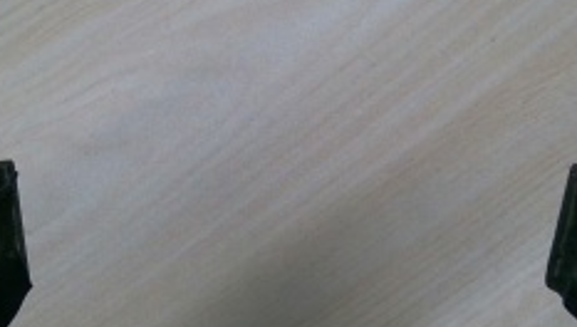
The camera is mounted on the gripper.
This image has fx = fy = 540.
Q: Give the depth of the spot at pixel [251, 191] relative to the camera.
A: 16.2 cm
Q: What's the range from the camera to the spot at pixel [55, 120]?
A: 16.7 cm
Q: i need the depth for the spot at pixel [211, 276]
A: 15.6 cm
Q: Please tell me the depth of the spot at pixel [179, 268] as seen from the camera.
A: 15.6 cm
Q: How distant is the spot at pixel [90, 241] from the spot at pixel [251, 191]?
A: 5.1 cm
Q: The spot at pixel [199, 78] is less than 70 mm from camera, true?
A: no
